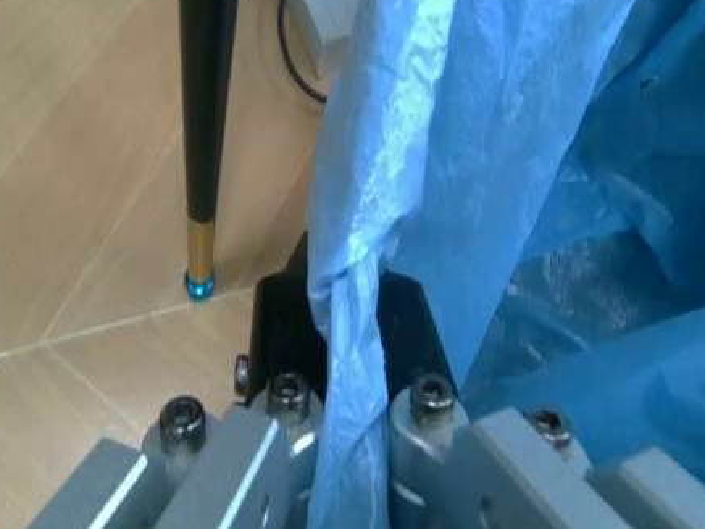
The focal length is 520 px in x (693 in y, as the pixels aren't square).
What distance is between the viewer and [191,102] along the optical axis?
0.361 metres

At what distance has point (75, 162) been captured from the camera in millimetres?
543

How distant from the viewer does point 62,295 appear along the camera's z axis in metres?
0.494

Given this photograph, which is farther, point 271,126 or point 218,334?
point 271,126

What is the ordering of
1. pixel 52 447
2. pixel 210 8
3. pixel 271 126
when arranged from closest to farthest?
1. pixel 210 8
2. pixel 52 447
3. pixel 271 126

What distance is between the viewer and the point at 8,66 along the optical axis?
1.855 ft

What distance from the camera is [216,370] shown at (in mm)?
501

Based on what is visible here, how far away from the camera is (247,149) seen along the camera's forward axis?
0.587 meters

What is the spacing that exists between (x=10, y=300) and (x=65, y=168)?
124mm

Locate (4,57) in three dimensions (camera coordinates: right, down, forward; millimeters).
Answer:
(-414, -186, 568)

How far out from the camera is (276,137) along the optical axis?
1.966 feet

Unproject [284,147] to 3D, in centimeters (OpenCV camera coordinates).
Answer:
(-7.8, -10.2, 59.7)

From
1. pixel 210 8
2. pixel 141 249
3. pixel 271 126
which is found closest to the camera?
pixel 210 8

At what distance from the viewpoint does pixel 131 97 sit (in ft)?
1.913

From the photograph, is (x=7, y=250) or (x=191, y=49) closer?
(x=191, y=49)

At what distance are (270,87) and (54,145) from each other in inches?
9.99

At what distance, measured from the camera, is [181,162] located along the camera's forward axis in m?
0.569

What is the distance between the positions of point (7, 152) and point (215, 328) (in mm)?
282

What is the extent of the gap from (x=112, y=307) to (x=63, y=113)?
7.67 inches

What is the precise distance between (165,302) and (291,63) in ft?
0.844

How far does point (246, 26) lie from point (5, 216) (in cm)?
33.1

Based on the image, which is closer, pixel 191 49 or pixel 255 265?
pixel 191 49

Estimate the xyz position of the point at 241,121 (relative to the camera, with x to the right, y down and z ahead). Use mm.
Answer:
(-130, -126, 598)
